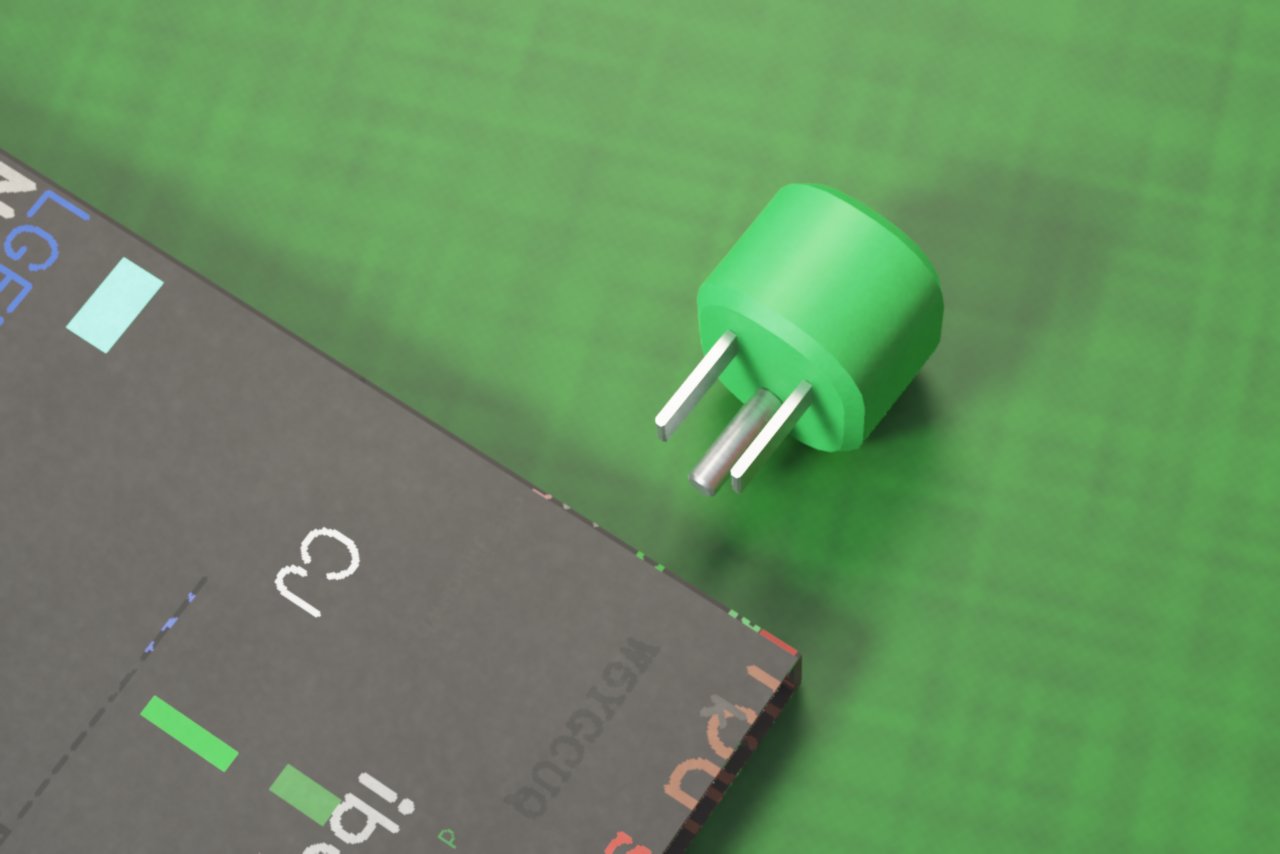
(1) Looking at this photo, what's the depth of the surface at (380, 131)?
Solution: 433 mm
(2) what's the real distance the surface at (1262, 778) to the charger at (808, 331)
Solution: 87 mm
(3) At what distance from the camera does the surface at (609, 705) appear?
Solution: 382 mm
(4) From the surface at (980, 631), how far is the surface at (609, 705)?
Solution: 55 mm
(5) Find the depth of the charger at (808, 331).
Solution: 378 mm
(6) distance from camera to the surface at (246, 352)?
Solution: 405 mm
